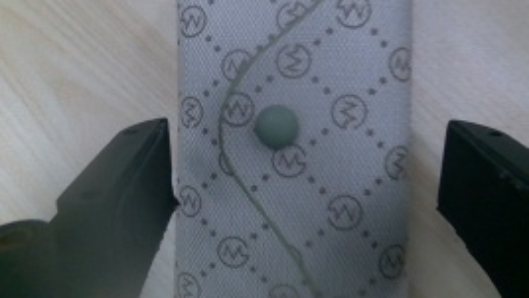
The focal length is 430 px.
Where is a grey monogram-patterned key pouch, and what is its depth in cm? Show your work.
Position in the image: (295, 40)
Edge pixels: (180, 148), (407, 151)
Size in pixels = √((407 - 180)² + (151 - 148)²) = 227 px
Physical size ≈ 5.9 cm
Depth = focal length · physical size / size in pixels = 430 · 5.9 / 227 = 11.2 cm
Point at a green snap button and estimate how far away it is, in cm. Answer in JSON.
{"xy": [275, 129], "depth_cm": 10.3}
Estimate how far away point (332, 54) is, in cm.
10.3
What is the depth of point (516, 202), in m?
0.072
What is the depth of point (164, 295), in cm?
14.1
